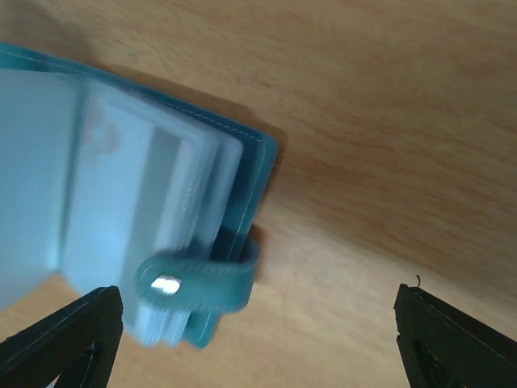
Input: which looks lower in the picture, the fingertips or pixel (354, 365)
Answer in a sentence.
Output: Pixel (354, 365) is lower in the picture.
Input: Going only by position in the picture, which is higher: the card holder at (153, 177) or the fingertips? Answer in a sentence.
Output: In the picture, the card holder at (153, 177) appears higher than the fingertips.
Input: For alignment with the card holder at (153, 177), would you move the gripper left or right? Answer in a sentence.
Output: Measured against the claw, the card holder at (153, 177) lies left.
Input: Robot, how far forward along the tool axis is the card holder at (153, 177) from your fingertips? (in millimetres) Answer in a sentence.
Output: Along where the gripper points, the separation between its tips and the card holder at (153, 177) is 33 mm.
